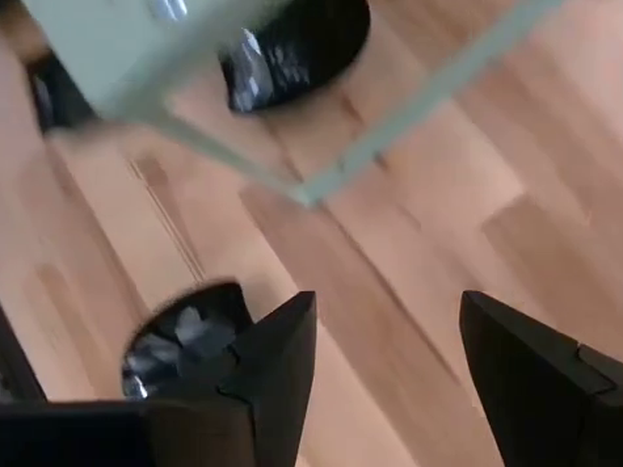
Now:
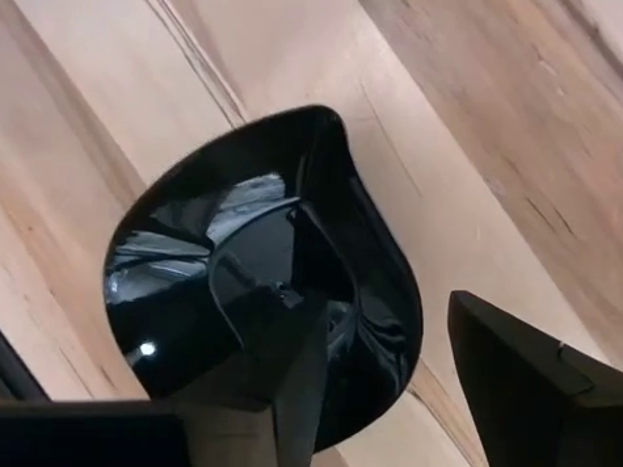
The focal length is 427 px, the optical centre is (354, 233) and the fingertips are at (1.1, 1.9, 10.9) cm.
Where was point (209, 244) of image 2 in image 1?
[179, 339]
